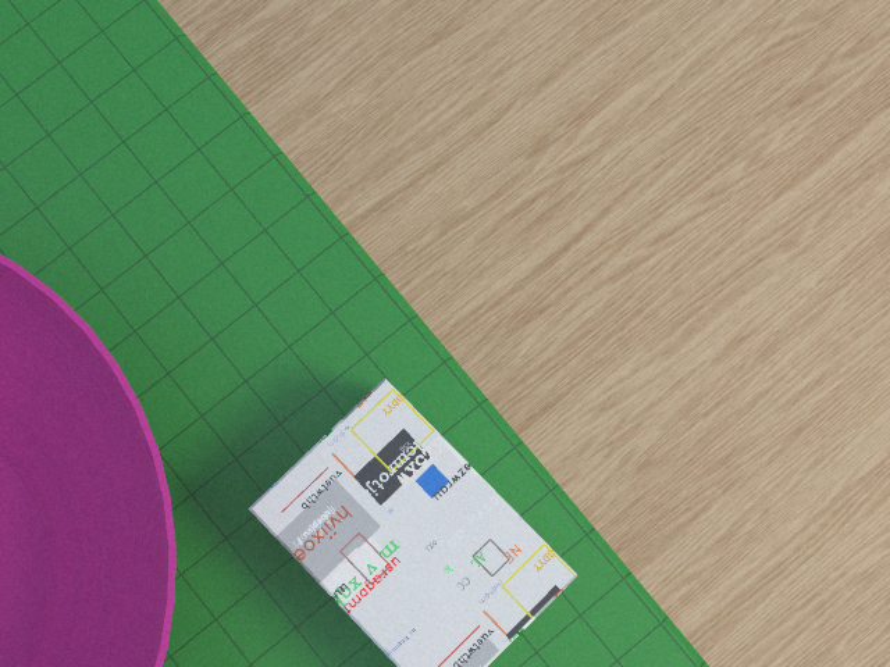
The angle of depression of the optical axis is 80°.
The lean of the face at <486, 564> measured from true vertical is 90°.
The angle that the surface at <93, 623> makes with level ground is 46°.
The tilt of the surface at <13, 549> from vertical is 90°.
